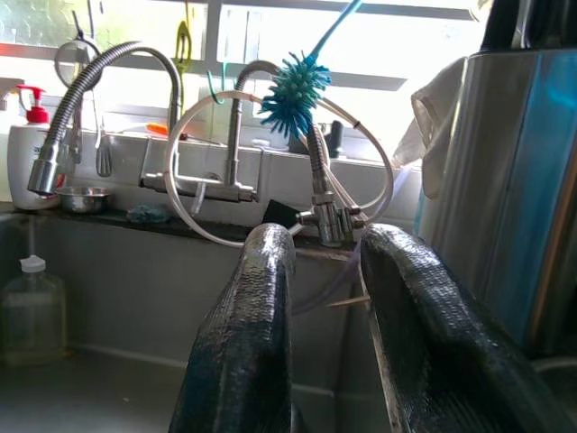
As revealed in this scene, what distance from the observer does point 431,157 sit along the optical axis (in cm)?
40.2

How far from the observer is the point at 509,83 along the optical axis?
27.6cm

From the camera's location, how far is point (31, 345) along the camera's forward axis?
550 mm

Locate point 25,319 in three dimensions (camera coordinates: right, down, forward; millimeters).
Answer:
(-392, 161, 538)

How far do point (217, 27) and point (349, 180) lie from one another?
32.3cm

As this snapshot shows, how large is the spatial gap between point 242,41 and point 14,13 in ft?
1.363

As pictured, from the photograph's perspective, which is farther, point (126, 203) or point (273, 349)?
point (126, 203)

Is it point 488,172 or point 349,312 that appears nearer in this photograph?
point 488,172

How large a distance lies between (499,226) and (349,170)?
297 mm

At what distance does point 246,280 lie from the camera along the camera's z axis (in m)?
0.069

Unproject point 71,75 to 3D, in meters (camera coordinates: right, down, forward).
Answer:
(-0.364, -0.231, 0.605)

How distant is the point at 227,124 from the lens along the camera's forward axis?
22.92 inches

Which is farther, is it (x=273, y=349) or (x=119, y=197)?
(x=119, y=197)

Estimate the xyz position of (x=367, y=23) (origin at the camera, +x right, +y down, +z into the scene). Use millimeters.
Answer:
(123, -289, 546)

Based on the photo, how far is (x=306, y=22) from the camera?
0.564m

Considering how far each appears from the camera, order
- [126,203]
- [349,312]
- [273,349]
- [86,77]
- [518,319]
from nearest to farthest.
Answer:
[273,349] < [518,319] < [86,77] < [349,312] < [126,203]

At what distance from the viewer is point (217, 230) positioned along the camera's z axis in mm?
563

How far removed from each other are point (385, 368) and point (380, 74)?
1.802ft

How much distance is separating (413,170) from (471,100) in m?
0.221

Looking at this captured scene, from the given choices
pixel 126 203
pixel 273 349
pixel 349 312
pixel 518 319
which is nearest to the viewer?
pixel 273 349

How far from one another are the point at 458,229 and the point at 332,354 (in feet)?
1.056

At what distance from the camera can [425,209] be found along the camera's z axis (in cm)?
43.4

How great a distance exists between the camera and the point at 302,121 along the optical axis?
371mm
